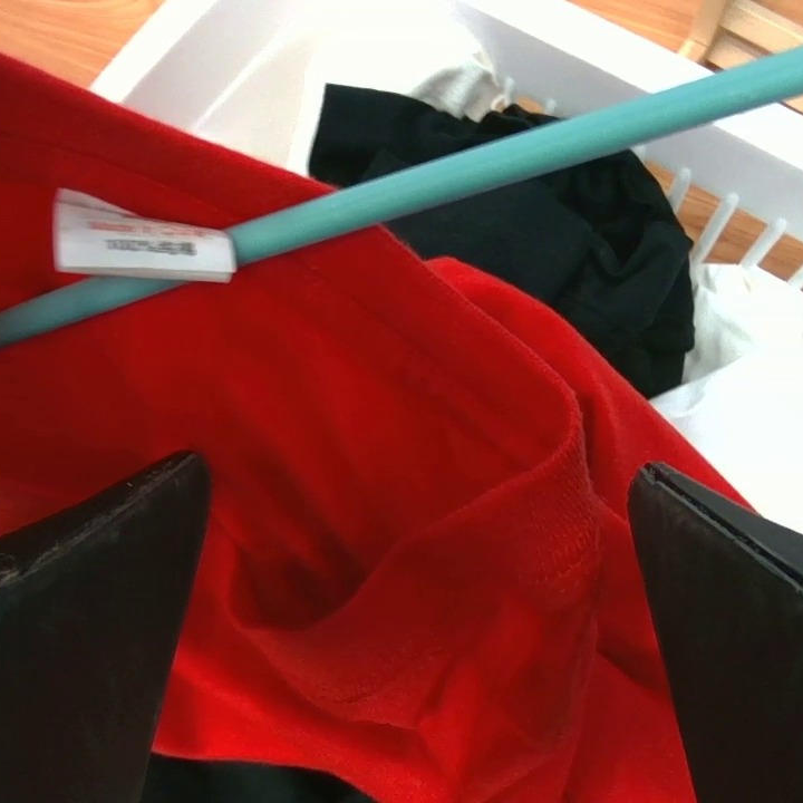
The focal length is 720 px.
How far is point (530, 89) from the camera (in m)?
0.29
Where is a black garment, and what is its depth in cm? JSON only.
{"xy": [576, 235], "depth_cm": 24.6}
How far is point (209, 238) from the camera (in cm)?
11.6
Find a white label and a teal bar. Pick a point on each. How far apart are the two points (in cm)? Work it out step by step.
White label: at (109, 243), depth ≈ 11.3 cm
Teal bar: at (332, 215), depth ≈ 11.2 cm
Offset across the image ≈ 3.6 cm
Depth offset = 11.3 - 11.2 = 0.1 cm
Straight-line distance = √(offset across the image² + depth offset²) = √(3.6² + 0.1²) = 3.6 cm
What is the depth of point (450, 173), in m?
0.11
